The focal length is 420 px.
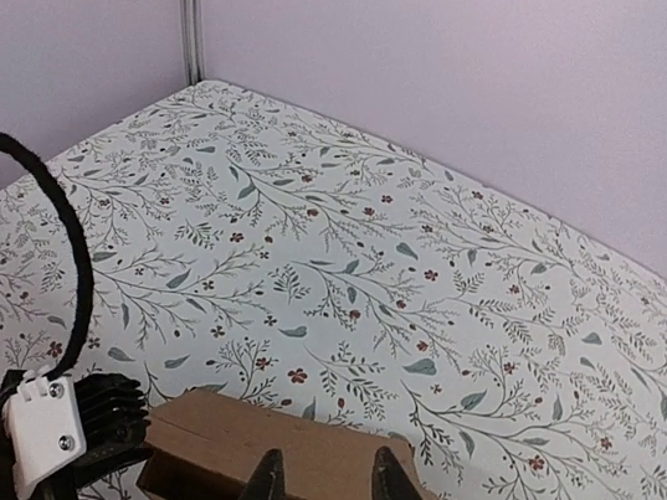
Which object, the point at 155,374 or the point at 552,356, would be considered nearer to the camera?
the point at 155,374

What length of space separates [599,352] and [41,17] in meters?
0.928

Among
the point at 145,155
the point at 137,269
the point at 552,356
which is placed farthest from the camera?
the point at 145,155

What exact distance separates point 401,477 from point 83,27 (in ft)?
2.608

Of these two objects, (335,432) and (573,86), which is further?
(573,86)

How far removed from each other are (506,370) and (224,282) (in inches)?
12.47

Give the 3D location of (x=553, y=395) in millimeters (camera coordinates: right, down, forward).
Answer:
(229, 151, 384)

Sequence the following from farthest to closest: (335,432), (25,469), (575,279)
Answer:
(575,279) → (335,432) → (25,469)

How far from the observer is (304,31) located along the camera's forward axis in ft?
2.162

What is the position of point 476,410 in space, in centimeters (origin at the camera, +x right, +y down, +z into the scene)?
(13.7, 15.3, 37.1)

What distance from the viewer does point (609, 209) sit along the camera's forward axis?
0.533 metres

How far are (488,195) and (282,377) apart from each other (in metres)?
0.419

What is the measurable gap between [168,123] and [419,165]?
438 mm

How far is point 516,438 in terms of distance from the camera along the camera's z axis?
35.0 centimetres

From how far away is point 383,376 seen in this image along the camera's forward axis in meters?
0.392

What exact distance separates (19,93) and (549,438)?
0.871 m

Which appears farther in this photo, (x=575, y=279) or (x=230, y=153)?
(x=230, y=153)

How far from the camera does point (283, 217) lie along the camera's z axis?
0.538 meters

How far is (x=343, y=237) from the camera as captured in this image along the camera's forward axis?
1.710ft

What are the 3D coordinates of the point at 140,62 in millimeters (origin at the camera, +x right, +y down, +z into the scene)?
(-378, -371, 721)

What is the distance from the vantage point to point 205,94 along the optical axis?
2.550 ft

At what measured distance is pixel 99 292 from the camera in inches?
16.79

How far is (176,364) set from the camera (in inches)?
14.88
